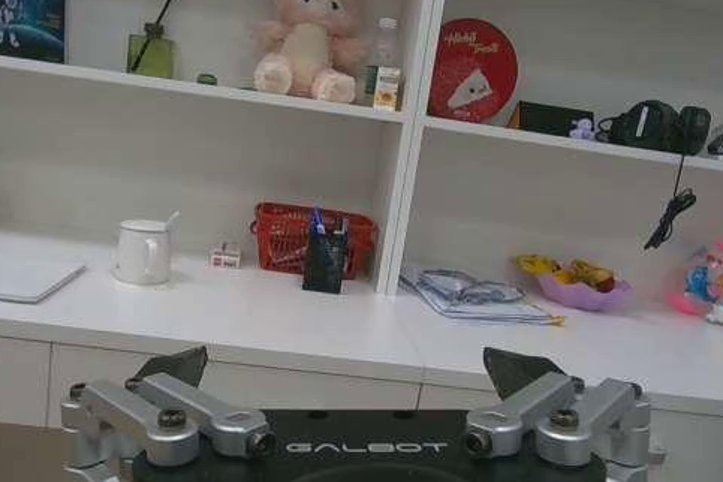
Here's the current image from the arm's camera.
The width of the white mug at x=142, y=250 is 9.0 centimetres.
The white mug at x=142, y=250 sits 96.6 centimetres from the camera.
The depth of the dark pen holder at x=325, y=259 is 107.8 centimetres.
